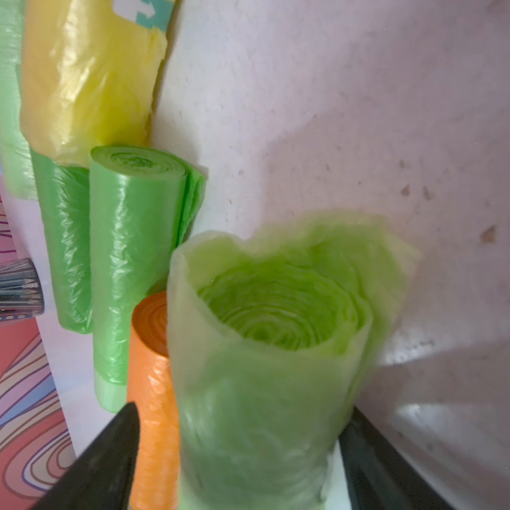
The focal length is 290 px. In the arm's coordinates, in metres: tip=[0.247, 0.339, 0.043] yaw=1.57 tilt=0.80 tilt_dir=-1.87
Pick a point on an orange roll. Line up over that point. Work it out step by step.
Orange roll: pixel (153, 375)
Where the gripper would land: (239, 417)
Gap right in the image ≈ -0.041 m
Gap up in the image ≈ -0.001 m
Image right, in the arm's axes = (cos(yaw), sin(yaw)) = (cos(1.57), sin(1.57)) = (0.001, 1.000)
Image up, in the arm's axes = (-sin(yaw), cos(yaw)) = (-1.000, 0.001)
Move = gap right · image right + gap up · image up = -0.041 · (0.001, 1.000) + (-0.001) · (-1.000, 0.001) = (0.001, -0.041) m
New position = tip + move = (0.247, 0.339) + (0.001, -0.041) = (0.248, 0.298) m
Length of the move = √(0.001² + (-0.041)²) = 0.041 m
Lined up before moving (within 0.02 m)? 0.041 ≥ 0.02, so no
